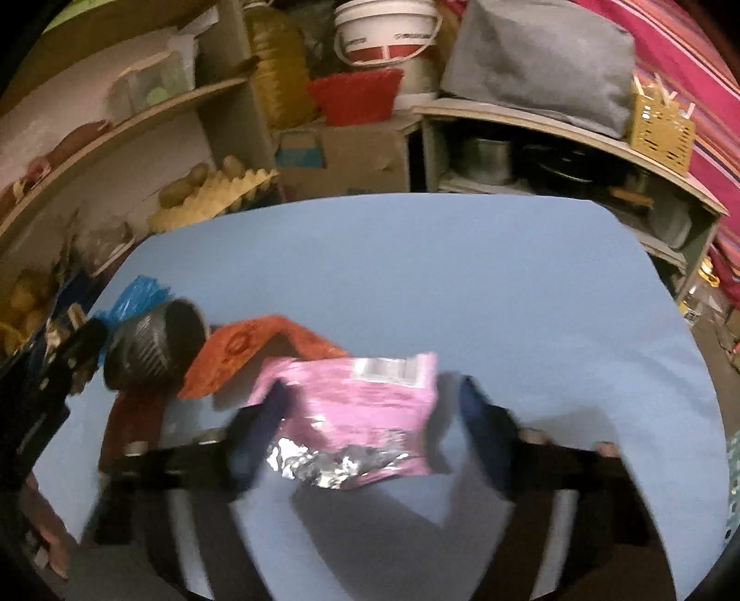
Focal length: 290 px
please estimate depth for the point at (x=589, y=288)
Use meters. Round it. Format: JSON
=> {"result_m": 0.18}
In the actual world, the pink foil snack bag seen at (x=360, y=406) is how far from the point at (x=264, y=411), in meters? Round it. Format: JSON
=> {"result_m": 0.04}
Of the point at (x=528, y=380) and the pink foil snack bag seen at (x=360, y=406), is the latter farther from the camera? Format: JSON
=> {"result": false}
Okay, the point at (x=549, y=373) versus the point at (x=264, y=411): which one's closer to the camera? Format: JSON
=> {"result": "point at (x=264, y=411)"}
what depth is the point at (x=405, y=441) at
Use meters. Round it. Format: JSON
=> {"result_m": 0.10}
